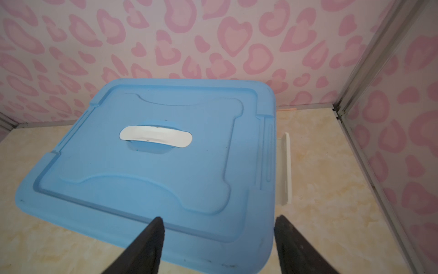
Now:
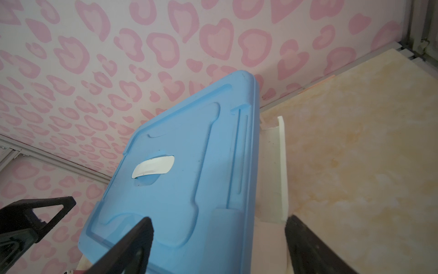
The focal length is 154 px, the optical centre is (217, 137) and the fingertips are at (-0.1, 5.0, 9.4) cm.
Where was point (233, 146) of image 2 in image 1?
[261, 145]
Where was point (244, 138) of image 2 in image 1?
[273, 142]
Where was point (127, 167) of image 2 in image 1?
[104, 123]
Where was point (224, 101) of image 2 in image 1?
[247, 102]
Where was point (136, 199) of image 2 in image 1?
[135, 163]
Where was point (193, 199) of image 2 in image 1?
[223, 178]
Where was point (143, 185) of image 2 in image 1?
[146, 151]
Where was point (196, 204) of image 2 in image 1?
[228, 182]
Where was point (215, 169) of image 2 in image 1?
[244, 158]
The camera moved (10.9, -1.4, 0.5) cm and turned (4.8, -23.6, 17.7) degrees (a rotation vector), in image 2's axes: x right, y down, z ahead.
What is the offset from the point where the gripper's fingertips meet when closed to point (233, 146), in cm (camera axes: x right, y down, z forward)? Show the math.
Match in image 1: (261, 145)
Lens distortion: small
Corrected for the turn = (261, 145) rotated by (-4.8, 23.6, -17.7) degrees = (346, 133)
Disparity in x = 346 - 233 = 113 px
Pixels from centre = 346 - 217 = 129 px
Depth = (focal length * move right - pixels from centre * move ahead) / disparity = (154 * 10.9 - 129 * 0.5) / 113 = (1678.6 - 64.5) / 113 = 1614.1 / 113 = 14.3 cm
Right of the camera = (x - centre x) * depth / focal length = (233 - 217) * 14.3 / 154 = 1.5 cm
Down from the camera = (y - centre y) * depth / focal length = (146 - 137) * 14.3 / 154 = 0.8 cm
Offset = (right, down, depth) - fingertips = (1.5, 0.8, 14.3) - (-0.1, 5.0, 9.4) = (1.6, -4.2, 4.9) cm
Would closing now pinch that exact spot? no
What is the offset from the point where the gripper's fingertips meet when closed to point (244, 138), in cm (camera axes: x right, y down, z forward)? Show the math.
Match in image 1: (273, 142)
Lens distortion: small
Corrected for the turn = (273, 142) rotated by (-4.8, 23.6, -17.7) degrees = (363, 124)
Disparity in x = 363 - 244 = 119 px
Pixels from centre = 363 - 217 = 146 px
Depth = (focal length * move right - pixels from centre * move ahead) / disparity = (154 * 10.9 - 146 * 0.5) / 119 = (1678.6 - 73) / 119 = 1605.6 / 119 = 13.5 cm
Right of the camera = (x - centre x) * depth / focal length = (244 - 217) * 13.5 / 154 = 2.4 cm
Down from the camera = (y - centre y) * depth / focal length = (138 - 137) * 13.5 / 154 = 0.1 cm
Offset = (right, down, depth) - fingertips = (2.4, 0.1, 13.5) - (-0.1, 5.0, 9.4) = (2.5, -4.9, 4.1) cm
Would closing now pinch that exact spot? no
